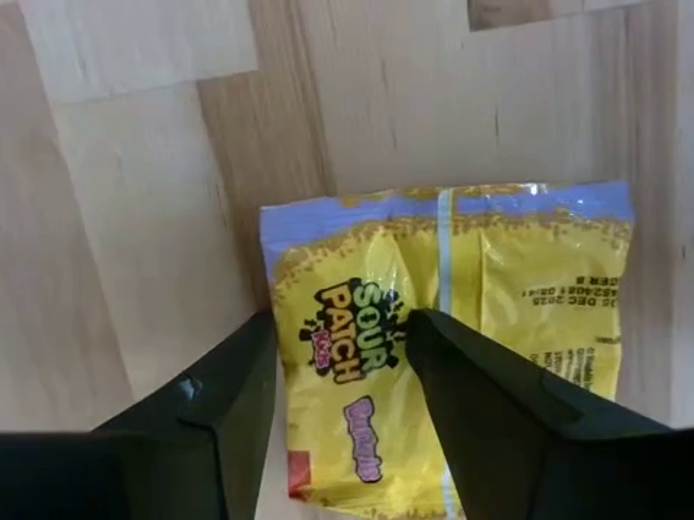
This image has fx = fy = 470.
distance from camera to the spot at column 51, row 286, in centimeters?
The spot at column 51, row 286 sits about 9.9cm away.
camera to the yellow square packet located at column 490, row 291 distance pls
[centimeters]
Approximately 10.5cm.
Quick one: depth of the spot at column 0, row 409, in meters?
Approximately 0.105m.
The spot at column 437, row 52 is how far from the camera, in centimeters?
The camera is 9.7cm from the spot at column 437, row 52.
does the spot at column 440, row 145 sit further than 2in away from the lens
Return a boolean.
True
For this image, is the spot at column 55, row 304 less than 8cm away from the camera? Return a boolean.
False
